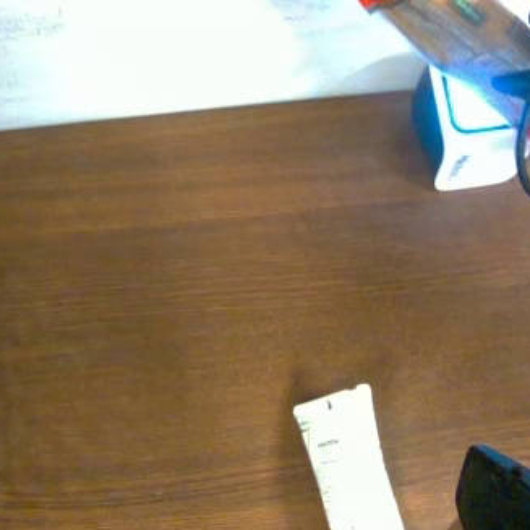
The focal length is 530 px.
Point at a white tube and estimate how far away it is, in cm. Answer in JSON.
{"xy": [336, 418], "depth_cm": 44.1}
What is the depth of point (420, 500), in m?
0.44
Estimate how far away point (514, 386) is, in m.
0.47
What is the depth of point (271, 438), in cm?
46.2
